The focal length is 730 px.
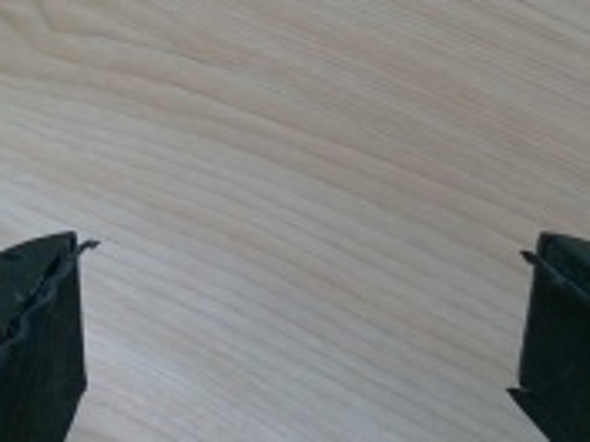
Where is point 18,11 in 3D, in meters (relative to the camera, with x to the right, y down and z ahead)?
(-0.100, -0.076, 0.258)

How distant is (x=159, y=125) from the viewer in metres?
0.234

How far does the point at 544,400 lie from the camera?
0.101 m

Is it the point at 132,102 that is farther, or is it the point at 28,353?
the point at 132,102

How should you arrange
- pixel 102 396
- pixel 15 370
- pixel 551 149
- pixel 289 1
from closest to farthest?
pixel 15 370 → pixel 102 396 → pixel 551 149 → pixel 289 1

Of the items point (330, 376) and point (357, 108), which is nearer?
point (330, 376)

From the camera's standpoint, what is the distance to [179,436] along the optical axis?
0.182m

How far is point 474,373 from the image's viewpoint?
0.196 metres

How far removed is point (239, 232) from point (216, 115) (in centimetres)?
4.5

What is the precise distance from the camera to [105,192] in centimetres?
21.9

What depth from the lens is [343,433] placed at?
0.185 meters

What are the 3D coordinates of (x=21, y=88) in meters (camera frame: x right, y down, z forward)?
(-0.092, -0.045, 0.239)

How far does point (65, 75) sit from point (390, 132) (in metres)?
0.110

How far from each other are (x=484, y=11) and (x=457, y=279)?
0.365 feet

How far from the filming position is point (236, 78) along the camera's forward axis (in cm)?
24.6

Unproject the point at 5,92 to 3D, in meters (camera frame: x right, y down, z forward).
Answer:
(-0.097, -0.043, 0.237)

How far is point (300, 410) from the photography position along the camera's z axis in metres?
0.187

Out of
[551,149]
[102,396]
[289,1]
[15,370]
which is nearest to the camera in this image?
[15,370]

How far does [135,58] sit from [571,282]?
0.190m

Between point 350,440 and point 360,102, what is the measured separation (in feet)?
0.367

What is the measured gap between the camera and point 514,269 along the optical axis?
21.3 centimetres

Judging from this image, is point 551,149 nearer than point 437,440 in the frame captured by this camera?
No

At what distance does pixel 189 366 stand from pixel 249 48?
11.7 cm
